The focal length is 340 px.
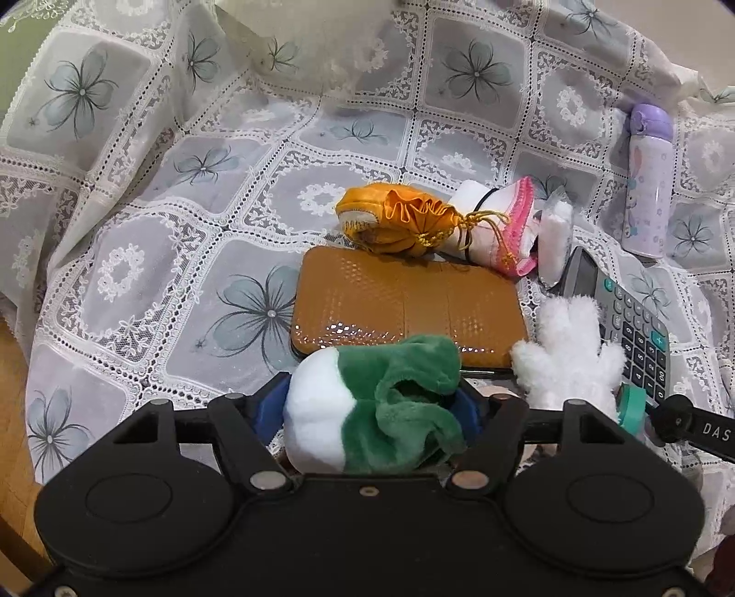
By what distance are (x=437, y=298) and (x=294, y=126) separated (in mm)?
272

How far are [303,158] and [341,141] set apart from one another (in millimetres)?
57

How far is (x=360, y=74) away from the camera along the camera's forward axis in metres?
0.339

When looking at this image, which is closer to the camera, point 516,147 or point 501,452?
point 501,452

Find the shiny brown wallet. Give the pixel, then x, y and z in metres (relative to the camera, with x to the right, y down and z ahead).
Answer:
(404, 308), at (0.020, 0.005, 0.205)

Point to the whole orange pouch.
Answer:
(395, 223)

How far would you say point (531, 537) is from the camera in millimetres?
41

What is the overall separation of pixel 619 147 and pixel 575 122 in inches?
3.00

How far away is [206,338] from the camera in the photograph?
18.8 cm

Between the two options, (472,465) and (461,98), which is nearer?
(472,465)

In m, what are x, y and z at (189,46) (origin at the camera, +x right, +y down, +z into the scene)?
(-0.197, -0.274, 0.255)

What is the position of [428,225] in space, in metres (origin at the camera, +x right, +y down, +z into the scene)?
(0.033, -0.044, 0.196)

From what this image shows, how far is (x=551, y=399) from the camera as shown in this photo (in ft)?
0.498

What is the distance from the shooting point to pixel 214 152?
296 mm

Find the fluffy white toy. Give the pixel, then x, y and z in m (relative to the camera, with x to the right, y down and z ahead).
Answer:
[570, 363], at (0.113, 0.036, 0.170)

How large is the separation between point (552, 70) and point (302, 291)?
1.183ft

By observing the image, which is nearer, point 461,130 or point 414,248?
point 414,248

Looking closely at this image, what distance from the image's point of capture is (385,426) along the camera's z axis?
0.112 m

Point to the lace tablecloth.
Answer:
[138,276]

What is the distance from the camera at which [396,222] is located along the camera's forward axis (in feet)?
0.650

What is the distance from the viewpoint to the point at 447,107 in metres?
0.344
